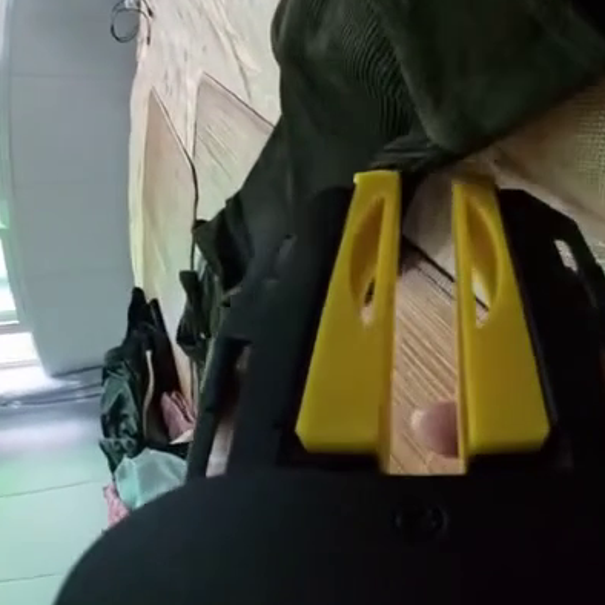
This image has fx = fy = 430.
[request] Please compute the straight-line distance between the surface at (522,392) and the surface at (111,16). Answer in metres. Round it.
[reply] 2.6 meters
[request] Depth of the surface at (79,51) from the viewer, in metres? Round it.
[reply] Around 1.9 meters.
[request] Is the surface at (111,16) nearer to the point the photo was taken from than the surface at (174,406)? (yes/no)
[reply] no
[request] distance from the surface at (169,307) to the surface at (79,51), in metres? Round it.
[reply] Straight line: 1.7 meters.
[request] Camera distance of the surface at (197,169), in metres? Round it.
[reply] Approximately 0.8 meters.
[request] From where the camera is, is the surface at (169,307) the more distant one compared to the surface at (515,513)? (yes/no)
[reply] yes
